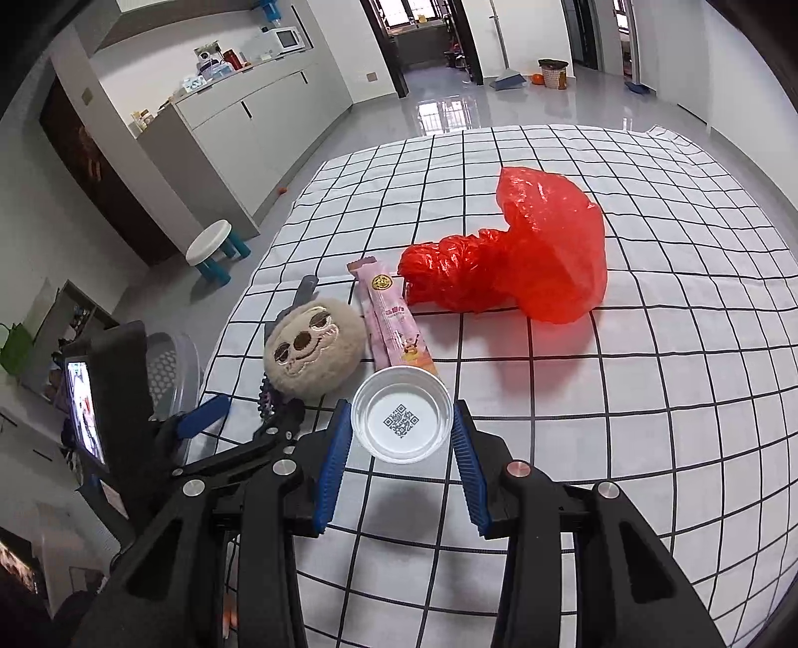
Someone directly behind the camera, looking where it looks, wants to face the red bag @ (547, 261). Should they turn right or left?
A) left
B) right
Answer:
B) right
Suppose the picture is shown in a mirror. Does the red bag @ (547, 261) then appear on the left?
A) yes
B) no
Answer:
A) yes
